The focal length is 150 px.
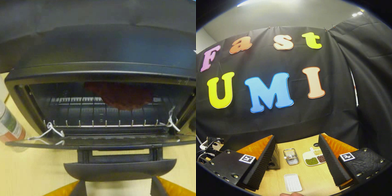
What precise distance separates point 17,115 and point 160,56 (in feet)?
1.127

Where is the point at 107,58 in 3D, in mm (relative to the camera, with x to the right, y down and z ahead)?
(8, -48, 148)

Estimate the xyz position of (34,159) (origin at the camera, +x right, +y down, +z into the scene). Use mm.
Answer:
(-130, 131, 245)

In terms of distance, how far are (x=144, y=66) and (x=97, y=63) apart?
0.046 m

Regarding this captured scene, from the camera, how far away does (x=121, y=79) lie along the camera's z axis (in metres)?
0.131

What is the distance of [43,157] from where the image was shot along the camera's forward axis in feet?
0.809

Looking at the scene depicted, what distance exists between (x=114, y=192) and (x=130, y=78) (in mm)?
208

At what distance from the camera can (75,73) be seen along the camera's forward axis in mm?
130

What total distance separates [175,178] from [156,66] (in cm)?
22.4

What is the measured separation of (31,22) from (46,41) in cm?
35.5

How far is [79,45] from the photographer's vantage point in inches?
7.18

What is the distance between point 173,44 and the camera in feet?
0.646

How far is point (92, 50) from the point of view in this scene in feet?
0.546

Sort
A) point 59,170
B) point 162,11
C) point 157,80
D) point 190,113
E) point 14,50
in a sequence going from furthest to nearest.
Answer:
point 14,50, point 162,11, point 59,170, point 190,113, point 157,80

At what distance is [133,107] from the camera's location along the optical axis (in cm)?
23.2

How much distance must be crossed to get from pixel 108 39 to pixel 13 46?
0.505 metres

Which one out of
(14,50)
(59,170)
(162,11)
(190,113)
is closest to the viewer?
(190,113)

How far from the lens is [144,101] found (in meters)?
0.237

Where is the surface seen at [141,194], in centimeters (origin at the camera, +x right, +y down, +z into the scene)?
(7.0, 18.3, 18.5)

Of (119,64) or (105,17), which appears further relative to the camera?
(105,17)

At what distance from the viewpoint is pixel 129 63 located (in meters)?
0.138

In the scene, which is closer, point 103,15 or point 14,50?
point 103,15
